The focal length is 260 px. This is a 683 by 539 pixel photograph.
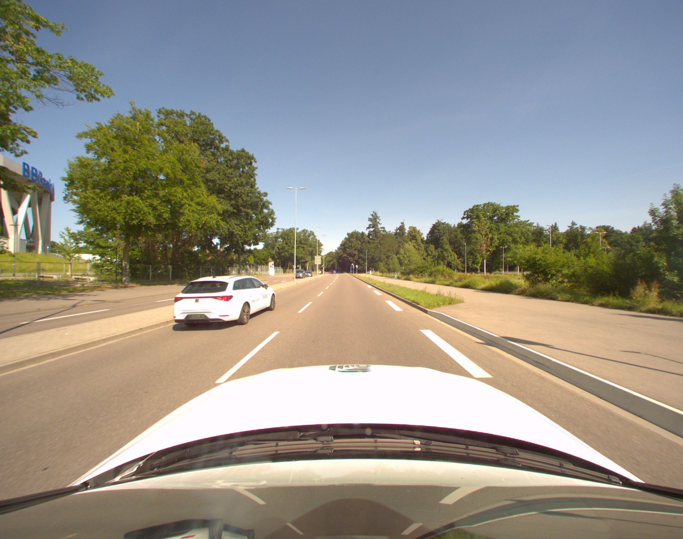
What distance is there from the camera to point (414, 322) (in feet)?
23.6

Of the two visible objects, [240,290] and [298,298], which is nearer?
[240,290]

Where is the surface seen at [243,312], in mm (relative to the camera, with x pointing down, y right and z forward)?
(1273, -2974, 7418)

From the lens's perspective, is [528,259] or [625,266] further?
[528,259]

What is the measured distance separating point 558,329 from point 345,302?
7853 millimetres

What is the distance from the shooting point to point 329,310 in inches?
386

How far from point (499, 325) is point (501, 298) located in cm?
771

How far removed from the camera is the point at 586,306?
964 centimetres

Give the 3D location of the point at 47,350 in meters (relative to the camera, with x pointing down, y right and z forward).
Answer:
(1.57, -5.73, 4.90)

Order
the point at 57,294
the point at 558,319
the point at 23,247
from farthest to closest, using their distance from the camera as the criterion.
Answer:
the point at 23,247
the point at 57,294
the point at 558,319

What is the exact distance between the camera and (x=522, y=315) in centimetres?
741

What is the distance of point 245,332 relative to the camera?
21.2 ft

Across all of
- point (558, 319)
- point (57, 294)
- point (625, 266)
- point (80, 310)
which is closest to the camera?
point (558, 319)

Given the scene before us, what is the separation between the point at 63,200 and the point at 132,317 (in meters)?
19.8

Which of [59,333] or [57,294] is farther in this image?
[57,294]

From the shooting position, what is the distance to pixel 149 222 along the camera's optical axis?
20.8 m

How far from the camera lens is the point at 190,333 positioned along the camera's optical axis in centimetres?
661

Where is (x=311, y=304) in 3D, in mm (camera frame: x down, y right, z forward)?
(1630, -1563, 11638)

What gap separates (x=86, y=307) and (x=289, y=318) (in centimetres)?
1266

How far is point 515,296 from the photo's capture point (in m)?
13.3

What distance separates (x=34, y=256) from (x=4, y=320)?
66762 millimetres

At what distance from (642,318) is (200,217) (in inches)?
1123

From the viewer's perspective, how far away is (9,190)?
13.8m
